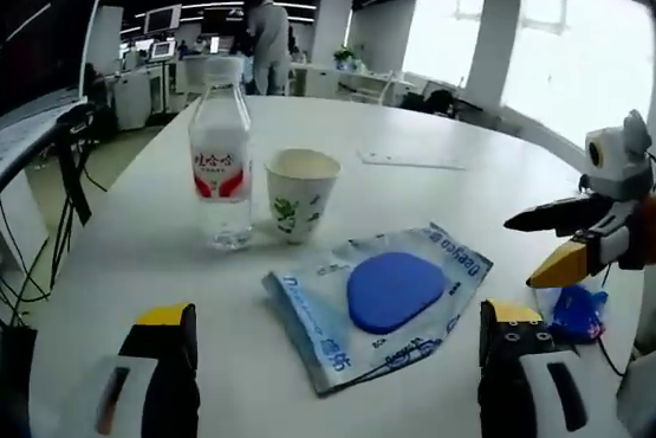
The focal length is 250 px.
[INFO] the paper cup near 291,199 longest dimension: 4 inches
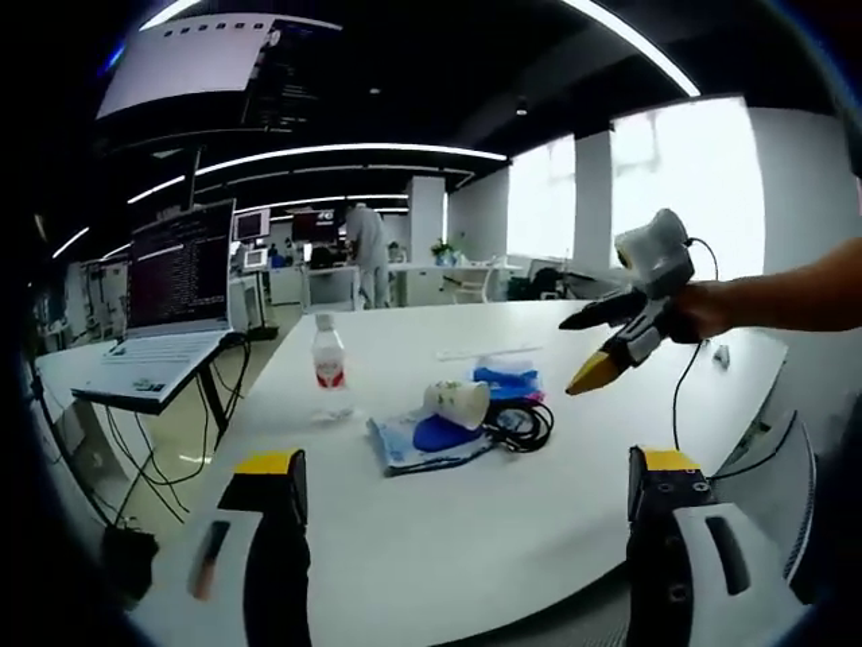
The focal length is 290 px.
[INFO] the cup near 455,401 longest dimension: 4 inches
